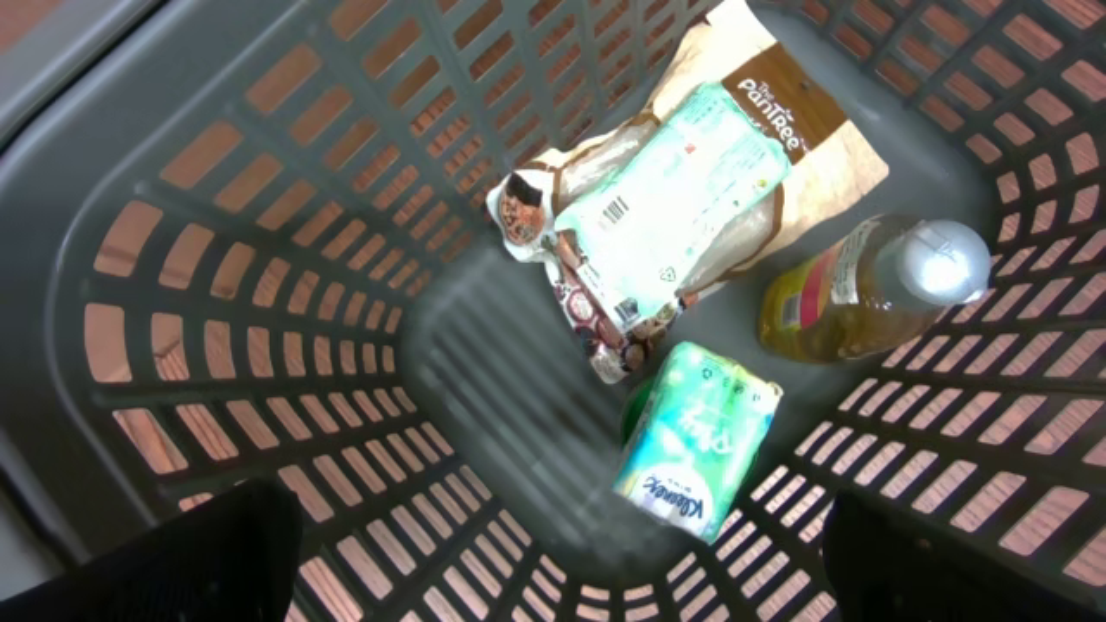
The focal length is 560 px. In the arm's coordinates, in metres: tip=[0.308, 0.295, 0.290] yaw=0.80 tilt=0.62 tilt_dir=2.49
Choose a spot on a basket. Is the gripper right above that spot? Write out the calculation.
Basket: at (279, 322)
Going straight down, the gripper lands at: (586, 431)
Error right in the picture ≈ -0.136 m
Error up in the picture ≈ 0.053 m
Picture right, in the arm's axes = (cos(yaw), sin(yaw)) = (cos(0.80), sin(0.80)) = (0.697, 0.717)
Picture up, in the arm's axes = (-sin(yaw), cos(yaw)) = (-0.717, 0.697)
Move = error right * picture right + error up * picture up = -0.136 * (0.697, 0.717) + 0.053 * (-0.717, 0.697) = (-0.133, -0.061) m
New position = tip + move = (0.308, 0.295) + (-0.133, -0.061) = (0.175, 0.234) m
Distance to move = sqrt((-0.133)^2 + (-0.061)^2) = 0.146 m
Lined up (within 0.02 m)? 0.146 >= 0.02, so no
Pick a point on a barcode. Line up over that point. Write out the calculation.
Barcode: at (792, 301)
Going straight down, the gripper lands at: (586, 431)
Error right in the picture ≈ 0.111 m
Error up in the picture ≈ 0.072 m
Picture right, in the arm's axes = (cos(yaw), sin(yaw)) = (cos(0.80), sin(0.80)) = (0.697, 0.717)
Picture up, in the arm's axes = (-sin(yaw), cos(yaw)) = (-0.717, 0.697)
Move = error right * picture right + error up * picture up = 0.111 * (0.697, 0.717) + 0.072 * (-0.717, 0.697) = (0.026, 0.130) m
New position = tip + move = (0.308, 0.295) + (0.026, 0.130) = (0.334, 0.425) m
Distance to move = sqrt(0.026^2 + 0.130^2) = 0.133 m
Lined up to begin with (within 0.02 m)? 0.133 >= 0.02, so no
